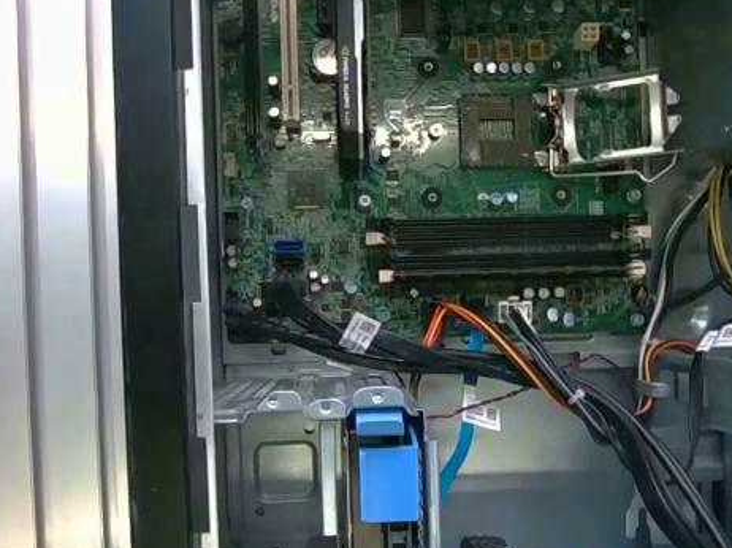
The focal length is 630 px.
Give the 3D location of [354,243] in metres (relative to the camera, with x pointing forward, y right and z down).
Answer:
(0.361, -0.007, -0.017)

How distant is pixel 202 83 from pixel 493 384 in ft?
0.657

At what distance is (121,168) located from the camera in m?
0.200

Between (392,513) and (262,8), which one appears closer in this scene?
(392,513)

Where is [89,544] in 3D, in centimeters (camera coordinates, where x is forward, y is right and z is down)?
(36.1, -16.5, 16.1)

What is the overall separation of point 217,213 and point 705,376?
0.878 ft

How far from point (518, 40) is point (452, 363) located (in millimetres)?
198

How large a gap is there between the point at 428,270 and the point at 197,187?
169 millimetres

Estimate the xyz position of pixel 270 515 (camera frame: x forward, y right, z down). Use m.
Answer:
(0.362, -0.057, 0.143)

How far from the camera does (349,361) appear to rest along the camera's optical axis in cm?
30.2

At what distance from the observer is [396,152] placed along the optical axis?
0.366 meters

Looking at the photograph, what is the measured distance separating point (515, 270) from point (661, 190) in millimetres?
110

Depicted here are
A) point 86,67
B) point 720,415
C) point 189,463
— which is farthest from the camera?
point 86,67

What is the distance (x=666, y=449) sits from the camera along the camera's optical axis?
11.33 inches

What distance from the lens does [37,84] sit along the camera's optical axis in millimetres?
379

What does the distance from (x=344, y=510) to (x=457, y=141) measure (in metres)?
0.228

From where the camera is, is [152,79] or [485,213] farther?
[485,213]

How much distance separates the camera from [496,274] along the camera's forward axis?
0.354m

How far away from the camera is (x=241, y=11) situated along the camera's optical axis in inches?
14.40

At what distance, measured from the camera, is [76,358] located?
368 millimetres

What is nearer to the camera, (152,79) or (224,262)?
(152,79)

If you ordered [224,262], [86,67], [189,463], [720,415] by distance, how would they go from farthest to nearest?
[86,67] → [224,262] → [720,415] → [189,463]

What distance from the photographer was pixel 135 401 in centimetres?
19.6
